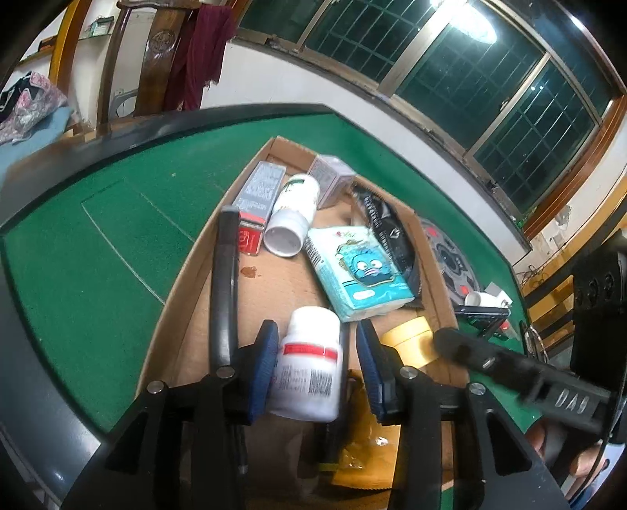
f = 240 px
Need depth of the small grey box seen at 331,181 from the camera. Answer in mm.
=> 221 mm
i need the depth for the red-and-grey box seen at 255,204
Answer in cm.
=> 16.1 cm
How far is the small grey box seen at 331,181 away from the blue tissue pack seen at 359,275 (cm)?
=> 11.1 cm
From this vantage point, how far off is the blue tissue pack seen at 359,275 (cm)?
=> 15.3 cm
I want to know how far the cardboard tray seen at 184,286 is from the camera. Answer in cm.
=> 10.4 cm
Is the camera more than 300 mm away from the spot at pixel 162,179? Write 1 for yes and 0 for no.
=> 0
